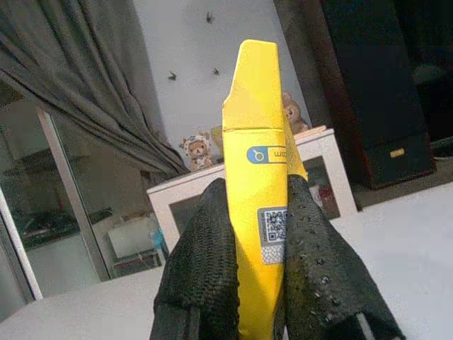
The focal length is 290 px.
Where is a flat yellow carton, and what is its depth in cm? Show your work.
Pixel: (259, 171)
Endpoints: (255, 40), (276, 310)
Apparent size = √((276 - 255)² + (310 - 40)²) = 271 px
Real size ≈ 8.1 cm
Depth = focal length · real size / apparent size = 290 · 8.1 / 271 = 8.7 cm
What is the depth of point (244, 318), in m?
0.068
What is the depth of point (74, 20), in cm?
129.7
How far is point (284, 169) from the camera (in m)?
0.081
